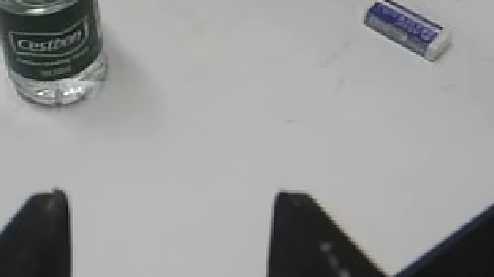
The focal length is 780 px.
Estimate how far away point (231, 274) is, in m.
0.378
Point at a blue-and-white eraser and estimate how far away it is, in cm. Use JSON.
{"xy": [388, 16], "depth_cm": 47.6}
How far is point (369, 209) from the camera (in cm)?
39.9
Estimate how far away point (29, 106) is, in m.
0.454
